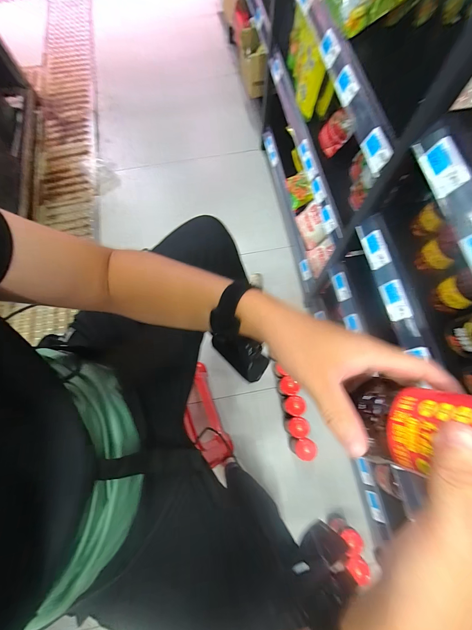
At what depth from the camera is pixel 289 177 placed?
1193mm

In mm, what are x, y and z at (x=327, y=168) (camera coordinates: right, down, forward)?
(306, -485, 896)

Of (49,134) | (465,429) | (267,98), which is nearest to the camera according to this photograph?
(465,429)

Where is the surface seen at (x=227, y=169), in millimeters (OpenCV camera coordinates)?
(-42, -745, 1394)

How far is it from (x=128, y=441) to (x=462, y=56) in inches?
25.32

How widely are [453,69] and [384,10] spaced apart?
0.415m

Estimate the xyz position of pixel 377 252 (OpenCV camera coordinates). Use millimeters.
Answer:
(310, -133, 578)

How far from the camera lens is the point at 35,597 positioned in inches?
8.46

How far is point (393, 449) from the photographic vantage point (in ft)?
0.568

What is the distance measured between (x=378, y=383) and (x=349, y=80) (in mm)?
691

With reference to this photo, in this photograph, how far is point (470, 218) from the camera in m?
0.440

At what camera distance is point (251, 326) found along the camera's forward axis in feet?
0.780

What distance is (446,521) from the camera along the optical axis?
130 millimetres

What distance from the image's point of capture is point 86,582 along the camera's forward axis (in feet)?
0.979

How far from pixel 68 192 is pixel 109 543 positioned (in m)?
1.582

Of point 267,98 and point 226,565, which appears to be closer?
point 226,565

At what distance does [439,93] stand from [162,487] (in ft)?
2.282

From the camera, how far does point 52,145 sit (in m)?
1.550

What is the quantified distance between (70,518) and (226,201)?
4.577 feet

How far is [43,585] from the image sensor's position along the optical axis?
0.725 ft

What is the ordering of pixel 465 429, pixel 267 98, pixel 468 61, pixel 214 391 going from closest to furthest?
pixel 465 429
pixel 468 61
pixel 214 391
pixel 267 98

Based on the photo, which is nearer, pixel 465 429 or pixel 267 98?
pixel 465 429

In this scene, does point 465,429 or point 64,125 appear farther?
point 64,125
